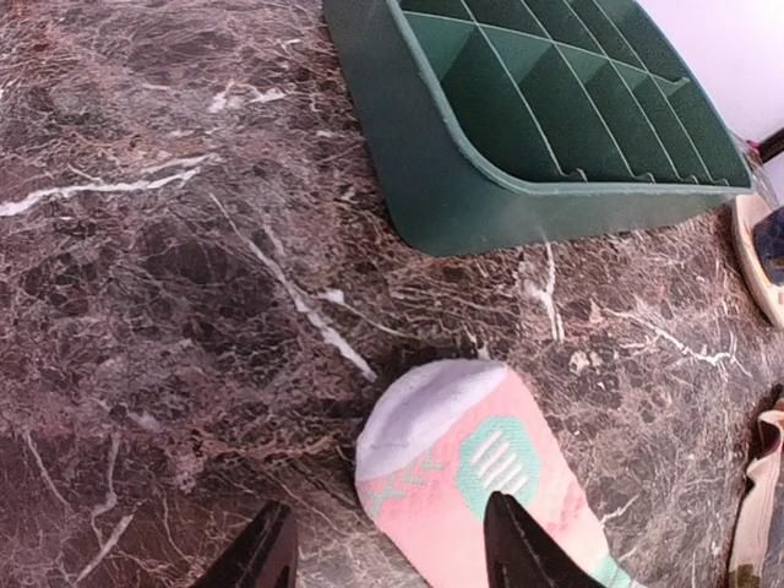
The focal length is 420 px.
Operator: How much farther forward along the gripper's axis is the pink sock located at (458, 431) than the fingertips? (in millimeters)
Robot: 72mm ahead.
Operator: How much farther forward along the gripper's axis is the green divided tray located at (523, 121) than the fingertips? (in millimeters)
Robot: 136mm ahead.
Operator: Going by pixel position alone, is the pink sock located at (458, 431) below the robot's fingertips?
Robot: No.
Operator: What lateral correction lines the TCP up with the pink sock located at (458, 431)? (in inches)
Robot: 1.2in to the right, approximately.
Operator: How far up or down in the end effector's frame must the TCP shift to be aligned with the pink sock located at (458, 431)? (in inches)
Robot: In gripper coordinates, the vertical correction needed to align with the pink sock located at (458, 431) is 1.5in down.
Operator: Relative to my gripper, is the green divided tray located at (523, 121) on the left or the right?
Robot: I'm going with right.
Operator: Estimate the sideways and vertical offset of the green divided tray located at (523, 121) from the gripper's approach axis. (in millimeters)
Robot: It's 65mm to the right and 86mm up in the gripper's frame.
